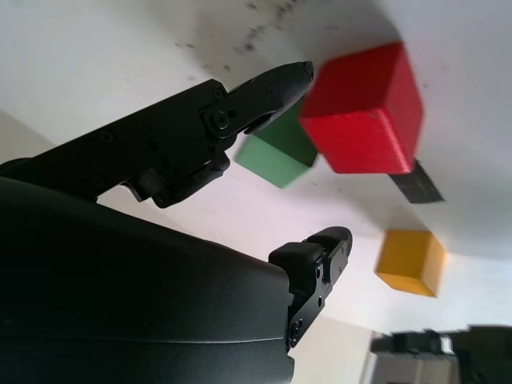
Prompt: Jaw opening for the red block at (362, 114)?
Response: Maybe 6.7 cm.

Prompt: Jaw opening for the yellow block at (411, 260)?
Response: Maybe 6.0 cm.

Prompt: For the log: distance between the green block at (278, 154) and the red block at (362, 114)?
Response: Just about 7.6 cm.

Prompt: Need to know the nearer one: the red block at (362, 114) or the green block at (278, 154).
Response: That's the red block.

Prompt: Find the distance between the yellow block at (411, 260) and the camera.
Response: 29.8 cm from the camera.

